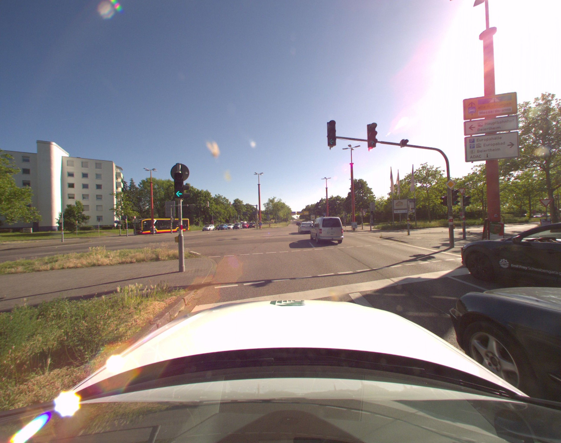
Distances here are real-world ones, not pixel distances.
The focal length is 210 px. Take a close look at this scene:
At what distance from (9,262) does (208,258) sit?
973 centimetres

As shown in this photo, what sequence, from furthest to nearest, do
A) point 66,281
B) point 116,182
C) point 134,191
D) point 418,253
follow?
point 134,191
point 116,182
point 418,253
point 66,281

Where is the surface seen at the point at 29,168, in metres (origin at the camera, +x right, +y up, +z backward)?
(-59.85, 12.01, -49.22)

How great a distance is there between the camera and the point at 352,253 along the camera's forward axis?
10.00 meters

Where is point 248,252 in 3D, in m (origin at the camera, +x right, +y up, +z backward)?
(-1.89, -1.66, -11.06)

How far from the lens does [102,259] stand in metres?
8.84

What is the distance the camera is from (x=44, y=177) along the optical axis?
4749cm

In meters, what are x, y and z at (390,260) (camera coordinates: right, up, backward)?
(4.06, -1.52, -7.99)

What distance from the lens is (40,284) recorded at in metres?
5.81

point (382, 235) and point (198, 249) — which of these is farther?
point (382, 235)

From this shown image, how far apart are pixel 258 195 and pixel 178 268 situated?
41671 mm

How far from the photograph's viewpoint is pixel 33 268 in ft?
26.0

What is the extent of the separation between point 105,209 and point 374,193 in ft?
252

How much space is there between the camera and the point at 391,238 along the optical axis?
16558 mm

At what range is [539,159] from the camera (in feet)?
73.4

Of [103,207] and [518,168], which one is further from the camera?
[103,207]

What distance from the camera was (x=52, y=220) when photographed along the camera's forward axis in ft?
158

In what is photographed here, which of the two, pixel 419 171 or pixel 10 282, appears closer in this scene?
pixel 10 282

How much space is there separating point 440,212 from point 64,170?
114 m

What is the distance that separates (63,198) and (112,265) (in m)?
65.0

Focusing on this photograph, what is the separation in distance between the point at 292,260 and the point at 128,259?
274 inches

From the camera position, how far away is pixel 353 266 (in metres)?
7.09

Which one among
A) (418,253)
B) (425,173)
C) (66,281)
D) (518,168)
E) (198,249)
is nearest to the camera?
(66,281)
